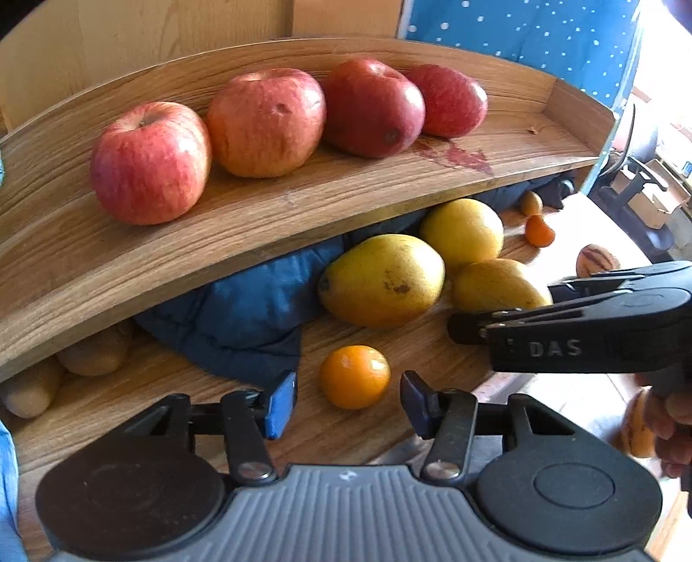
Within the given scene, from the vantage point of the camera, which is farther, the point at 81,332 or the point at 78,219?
the point at 78,219

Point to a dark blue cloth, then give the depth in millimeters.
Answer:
(242, 316), 151 millimeters

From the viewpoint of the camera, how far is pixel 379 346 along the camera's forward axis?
0.620ft

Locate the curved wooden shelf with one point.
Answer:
(519,143)

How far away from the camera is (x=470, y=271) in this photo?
7.24 inches

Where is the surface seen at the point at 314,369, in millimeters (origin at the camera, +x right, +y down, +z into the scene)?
(-19, 40, 176)

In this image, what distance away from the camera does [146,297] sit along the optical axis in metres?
0.120

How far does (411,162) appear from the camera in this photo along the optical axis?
19.3cm

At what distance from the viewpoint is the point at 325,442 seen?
6.03 inches

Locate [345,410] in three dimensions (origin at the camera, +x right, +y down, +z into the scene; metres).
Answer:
(-0.002, 0.060, 0.164)

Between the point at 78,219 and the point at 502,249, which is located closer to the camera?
the point at 78,219

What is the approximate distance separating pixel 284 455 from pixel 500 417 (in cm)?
10.7

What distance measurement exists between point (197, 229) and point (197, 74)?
0.099 meters

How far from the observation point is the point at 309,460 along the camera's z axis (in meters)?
0.147

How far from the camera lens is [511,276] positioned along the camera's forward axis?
0.169 meters

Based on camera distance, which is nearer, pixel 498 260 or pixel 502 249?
pixel 498 260

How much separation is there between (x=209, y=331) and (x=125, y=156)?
9.2 centimetres

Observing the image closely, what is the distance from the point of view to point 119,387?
14.8cm

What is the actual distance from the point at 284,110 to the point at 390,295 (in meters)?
0.104

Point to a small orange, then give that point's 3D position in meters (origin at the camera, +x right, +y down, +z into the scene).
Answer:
(355, 376), at (0.003, 0.037, 0.148)
